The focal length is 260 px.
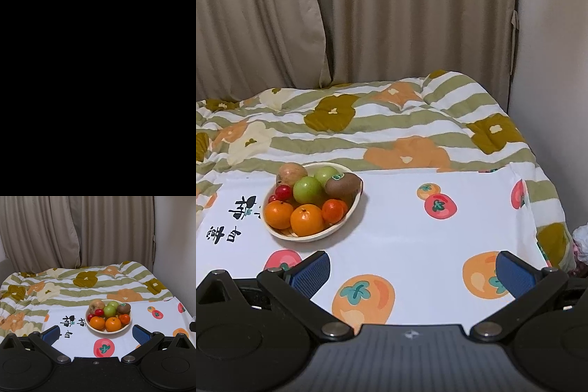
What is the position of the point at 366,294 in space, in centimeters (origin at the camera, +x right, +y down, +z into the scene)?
(-4.0, 14.7, 36.7)

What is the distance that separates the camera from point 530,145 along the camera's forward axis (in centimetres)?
120.7

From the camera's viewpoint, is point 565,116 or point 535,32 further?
point 535,32

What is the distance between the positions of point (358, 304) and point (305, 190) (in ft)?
0.701

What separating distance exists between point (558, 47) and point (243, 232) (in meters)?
1.255

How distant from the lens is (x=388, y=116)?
1000mm

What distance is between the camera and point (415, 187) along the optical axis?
52.2 cm

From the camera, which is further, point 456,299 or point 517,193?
point 517,193

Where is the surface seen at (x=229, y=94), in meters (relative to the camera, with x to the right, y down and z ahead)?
(-1.125, -0.686, 1.422)

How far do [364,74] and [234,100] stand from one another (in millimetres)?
938

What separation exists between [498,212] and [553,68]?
0.870 metres

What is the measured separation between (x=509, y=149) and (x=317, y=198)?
2.163ft

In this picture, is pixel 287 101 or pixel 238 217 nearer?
pixel 238 217

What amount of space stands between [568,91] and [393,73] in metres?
0.960

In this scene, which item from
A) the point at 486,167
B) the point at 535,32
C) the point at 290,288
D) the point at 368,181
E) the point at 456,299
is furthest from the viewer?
the point at 535,32

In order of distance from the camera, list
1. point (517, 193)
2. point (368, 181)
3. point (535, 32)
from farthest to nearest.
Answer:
point (535, 32)
point (368, 181)
point (517, 193)

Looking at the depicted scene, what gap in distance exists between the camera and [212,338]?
0.045 metres

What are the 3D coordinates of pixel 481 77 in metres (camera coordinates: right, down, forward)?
(0.529, -0.716, 1.389)

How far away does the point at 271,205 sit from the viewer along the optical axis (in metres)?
0.434

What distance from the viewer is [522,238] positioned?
1.235ft

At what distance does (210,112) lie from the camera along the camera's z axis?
1.236 metres

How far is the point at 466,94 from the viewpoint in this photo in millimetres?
1081

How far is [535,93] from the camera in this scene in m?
1.076
